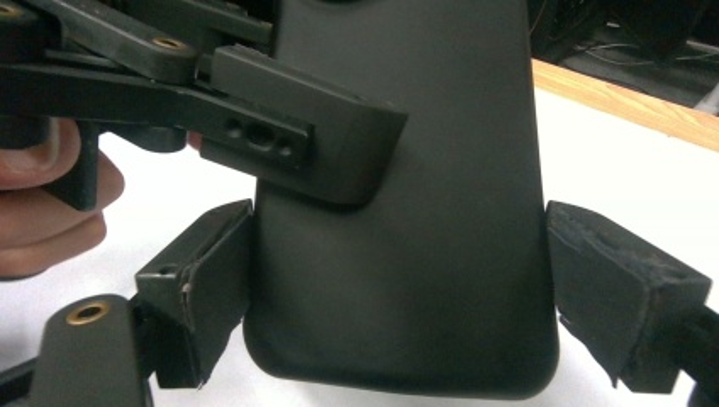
Question: Distance of point (267,87) from the lens, in centimetres?
Answer: 6.9

Question: Distance of point (204,372) from the lens, in centimetres?
Answer: 6.5

Question: Distance of point (450,389) from the lens, in centimetres?
Answer: 8.0

